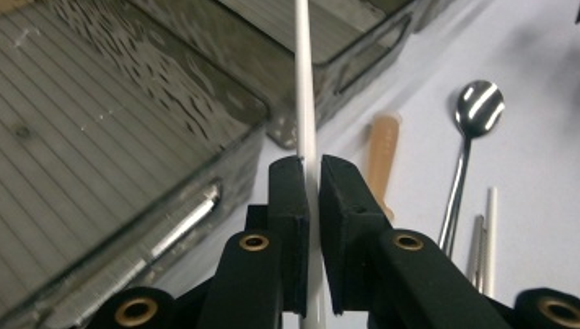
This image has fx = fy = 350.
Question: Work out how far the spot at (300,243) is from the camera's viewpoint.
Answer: 8 cm.

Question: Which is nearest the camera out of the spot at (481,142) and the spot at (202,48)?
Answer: The spot at (202,48).

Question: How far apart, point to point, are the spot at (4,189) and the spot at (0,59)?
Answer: 11 cm.

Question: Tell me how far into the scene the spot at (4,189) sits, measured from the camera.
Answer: 19 cm.

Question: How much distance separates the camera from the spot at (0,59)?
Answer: 24 cm.

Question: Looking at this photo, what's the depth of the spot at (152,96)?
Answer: 24 cm.

